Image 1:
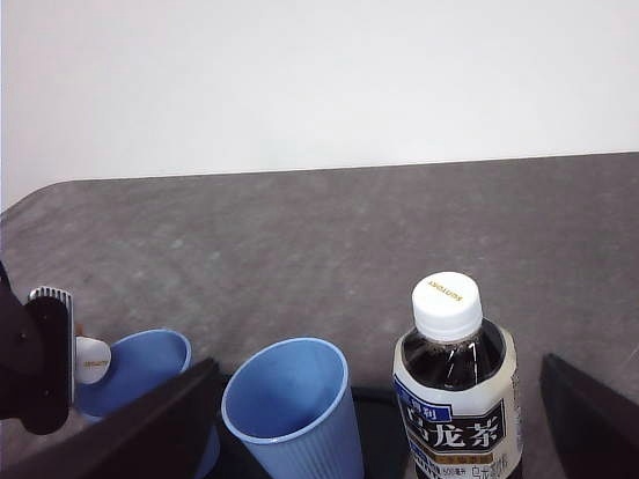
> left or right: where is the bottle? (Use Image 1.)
right
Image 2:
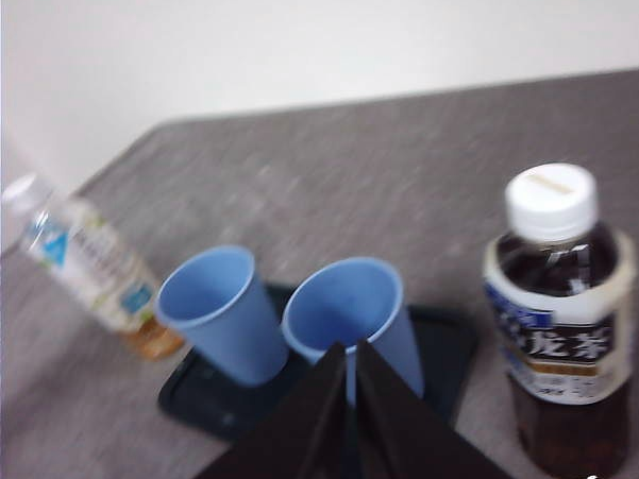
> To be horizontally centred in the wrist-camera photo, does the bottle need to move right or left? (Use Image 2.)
left
